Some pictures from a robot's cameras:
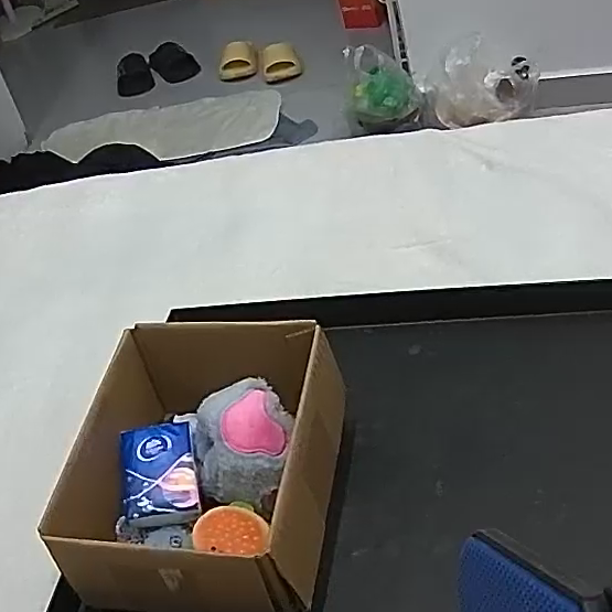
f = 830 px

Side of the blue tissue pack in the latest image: left.
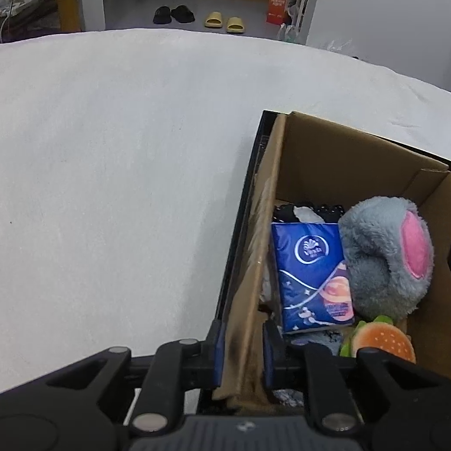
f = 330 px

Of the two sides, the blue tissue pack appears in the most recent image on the right.
